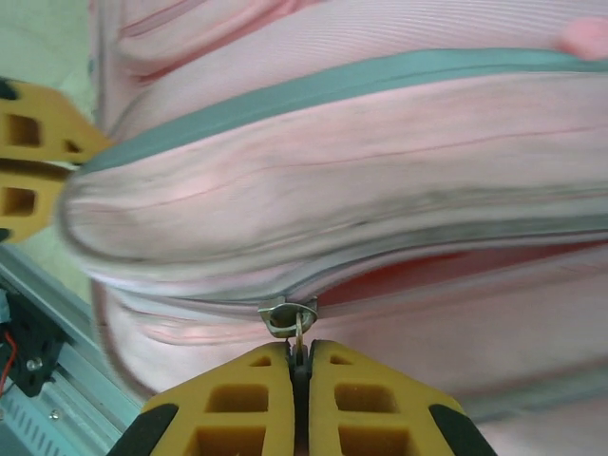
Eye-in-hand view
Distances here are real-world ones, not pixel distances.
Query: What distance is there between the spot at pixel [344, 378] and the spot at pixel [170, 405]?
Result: Around 3.2 cm.
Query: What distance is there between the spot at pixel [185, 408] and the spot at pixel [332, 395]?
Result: Around 2.5 cm.
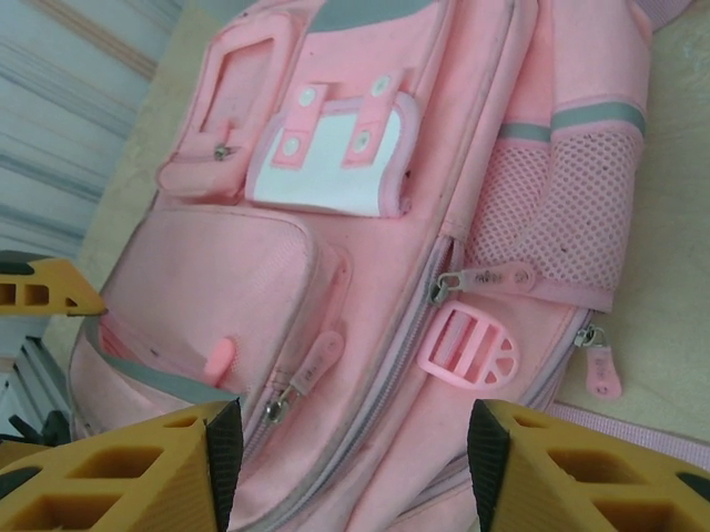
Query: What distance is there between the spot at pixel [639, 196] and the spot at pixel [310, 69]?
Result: Around 19.4 cm.
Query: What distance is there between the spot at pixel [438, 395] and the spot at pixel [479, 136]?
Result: Around 10.8 cm.
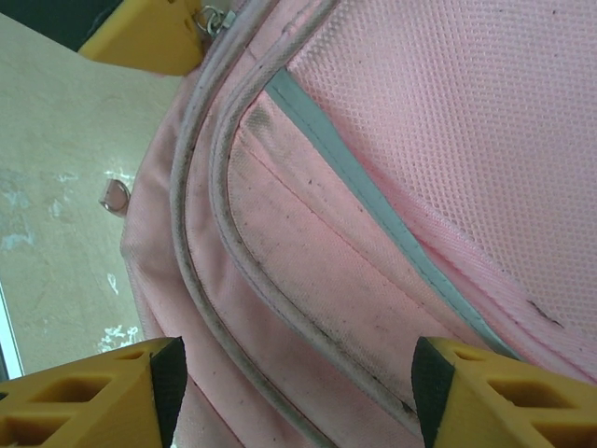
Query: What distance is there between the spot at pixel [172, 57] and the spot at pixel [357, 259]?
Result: Around 9.6 cm.
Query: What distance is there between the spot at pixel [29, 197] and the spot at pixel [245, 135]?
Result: Around 15.6 cm.
